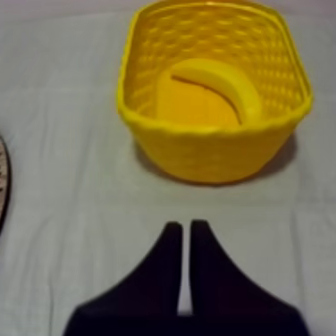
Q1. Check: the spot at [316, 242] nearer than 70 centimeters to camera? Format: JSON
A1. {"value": true}

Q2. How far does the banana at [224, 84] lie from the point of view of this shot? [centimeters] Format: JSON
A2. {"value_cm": 44}

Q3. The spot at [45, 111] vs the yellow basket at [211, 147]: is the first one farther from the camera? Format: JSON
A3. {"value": true}

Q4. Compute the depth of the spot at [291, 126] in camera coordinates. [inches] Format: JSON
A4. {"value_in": 11}

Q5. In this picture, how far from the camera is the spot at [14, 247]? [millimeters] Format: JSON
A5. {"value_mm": 339}

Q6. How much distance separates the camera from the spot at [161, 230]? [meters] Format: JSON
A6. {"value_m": 0.34}

